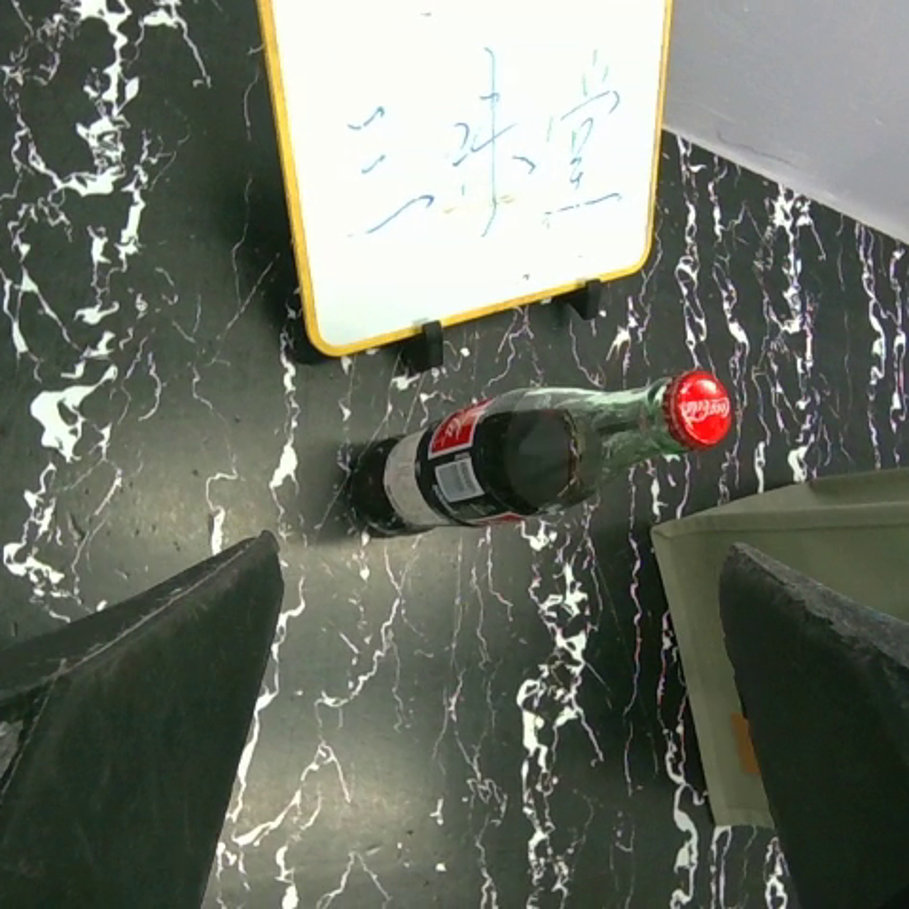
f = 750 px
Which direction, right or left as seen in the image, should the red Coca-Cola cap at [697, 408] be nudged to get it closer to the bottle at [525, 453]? Left
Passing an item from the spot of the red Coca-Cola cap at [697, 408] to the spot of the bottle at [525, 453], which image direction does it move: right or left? Left
